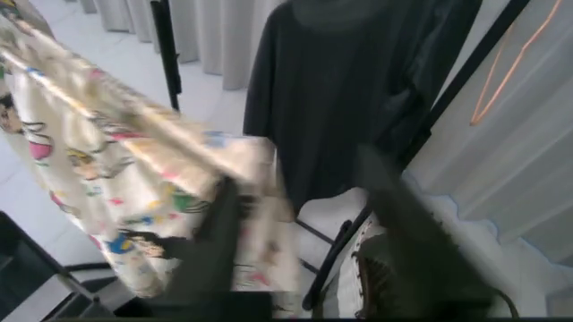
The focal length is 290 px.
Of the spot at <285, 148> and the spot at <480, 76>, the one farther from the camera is the spot at <480, 76>.
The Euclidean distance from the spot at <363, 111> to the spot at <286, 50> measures 25 cm.
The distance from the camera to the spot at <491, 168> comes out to 118 cm.
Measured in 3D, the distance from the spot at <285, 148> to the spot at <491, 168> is 101 cm.
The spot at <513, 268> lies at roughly 128 cm from the camera.
